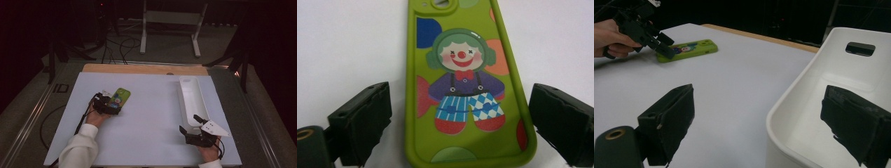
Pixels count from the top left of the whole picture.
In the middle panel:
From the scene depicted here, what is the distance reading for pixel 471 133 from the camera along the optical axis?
8.8cm

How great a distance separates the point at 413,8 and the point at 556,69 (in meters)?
0.122

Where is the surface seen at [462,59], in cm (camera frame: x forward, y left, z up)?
(10.6, -1.2, 1.7)

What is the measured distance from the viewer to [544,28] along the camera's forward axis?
0.438 feet

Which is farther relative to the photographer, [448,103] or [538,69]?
[538,69]

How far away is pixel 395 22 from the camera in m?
0.129

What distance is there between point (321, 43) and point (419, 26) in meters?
0.079

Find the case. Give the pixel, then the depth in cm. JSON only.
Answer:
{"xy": [465, 87], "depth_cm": 9.8}

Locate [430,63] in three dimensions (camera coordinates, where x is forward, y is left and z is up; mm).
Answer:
(104, 10, 14)

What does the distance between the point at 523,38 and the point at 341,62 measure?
0.147 m

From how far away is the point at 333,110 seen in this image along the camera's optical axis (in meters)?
0.099

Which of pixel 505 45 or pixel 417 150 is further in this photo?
pixel 505 45

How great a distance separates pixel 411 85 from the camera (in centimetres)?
9.7

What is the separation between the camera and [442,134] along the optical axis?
3.43 inches

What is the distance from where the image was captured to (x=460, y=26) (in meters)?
0.117

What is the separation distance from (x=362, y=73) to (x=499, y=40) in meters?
0.104

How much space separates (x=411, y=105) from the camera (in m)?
0.092

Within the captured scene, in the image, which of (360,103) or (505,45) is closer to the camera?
(360,103)
